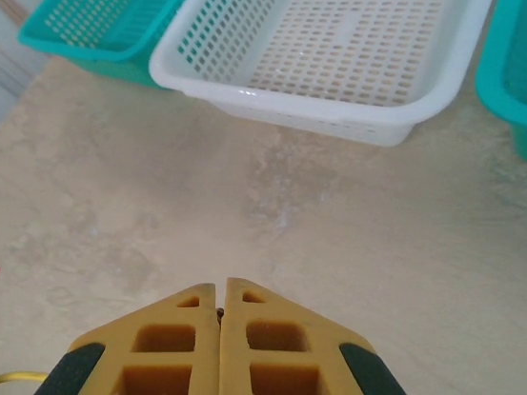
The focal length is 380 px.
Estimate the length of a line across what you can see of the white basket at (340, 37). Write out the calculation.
Real size ≈ 26.3 cm
Opposite edges: (160, 41), (476, 41)
Size in the image = 476 - 160 = 316 px
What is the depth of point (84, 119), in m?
0.54
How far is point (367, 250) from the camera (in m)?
0.30
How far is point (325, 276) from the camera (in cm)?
30.9
